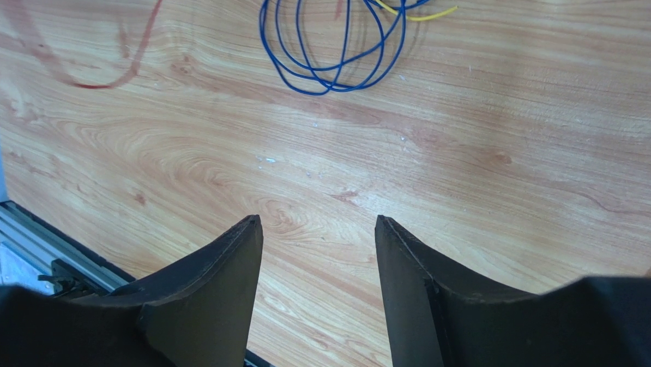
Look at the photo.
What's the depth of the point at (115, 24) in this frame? 0.354m
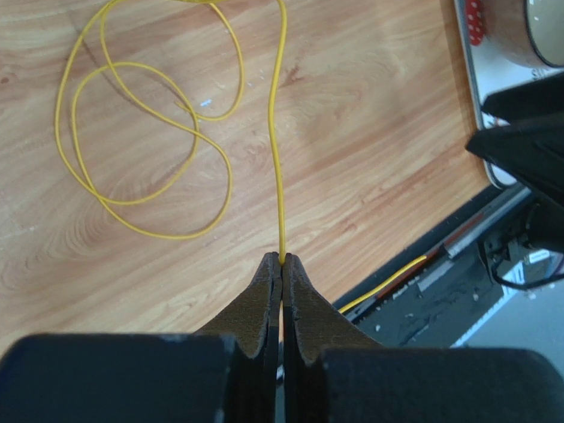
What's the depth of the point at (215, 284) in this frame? 0.309m
